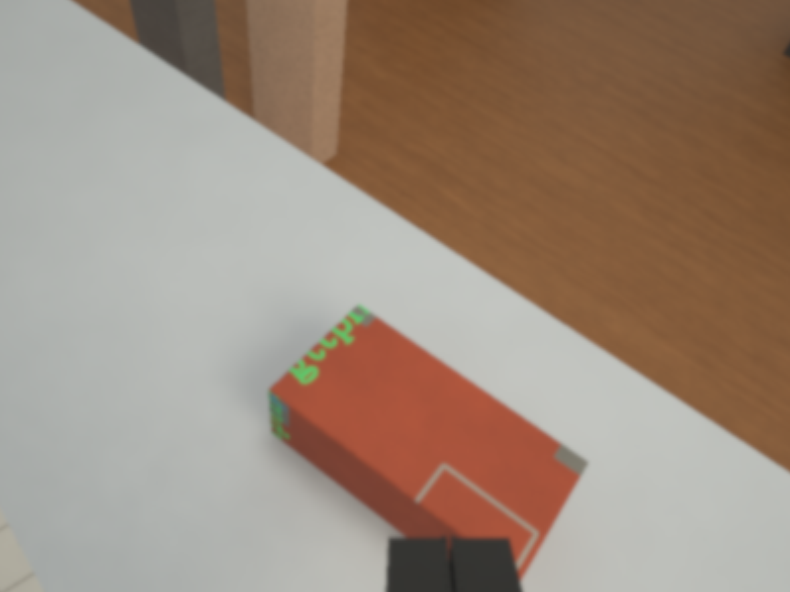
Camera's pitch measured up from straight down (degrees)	39
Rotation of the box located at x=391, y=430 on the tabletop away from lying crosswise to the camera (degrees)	36
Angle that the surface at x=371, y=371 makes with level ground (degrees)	0
